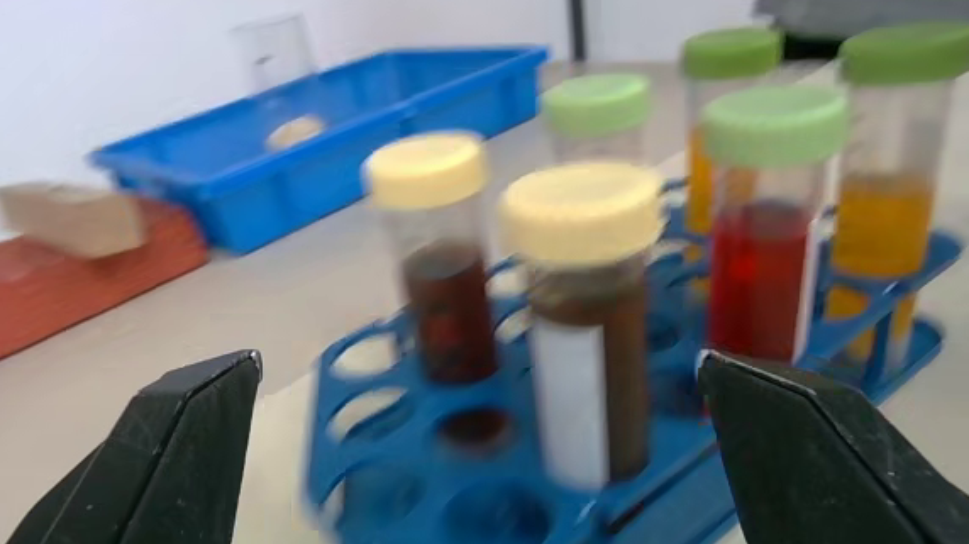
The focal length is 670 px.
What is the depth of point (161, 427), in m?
0.071
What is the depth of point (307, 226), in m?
0.503
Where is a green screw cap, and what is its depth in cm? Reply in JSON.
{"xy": [593, 104], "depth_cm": 20.2}
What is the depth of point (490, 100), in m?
0.578
